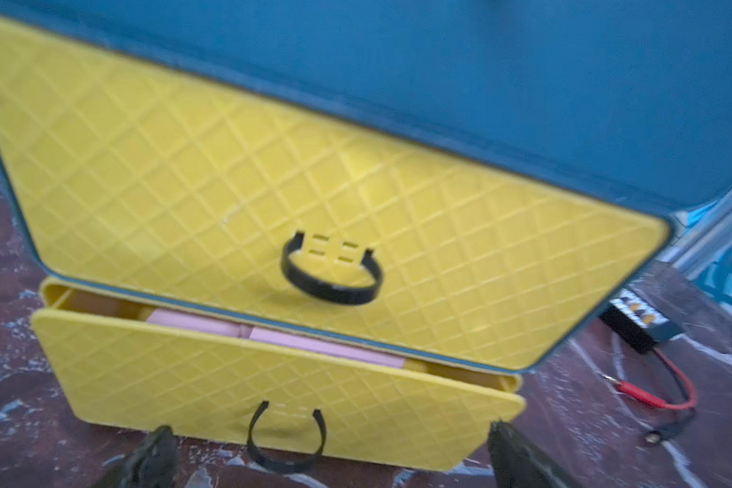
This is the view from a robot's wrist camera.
hmm, the bottom yellow drawer at (223, 396)... left of my hand or right?
[a] left
[b] right
=> a
distance from camera to the bottom yellow drawer at (223, 396)?
[a] 0.710 m
[b] 0.403 m
[c] 0.228 m
[d] 0.129 m
=> d
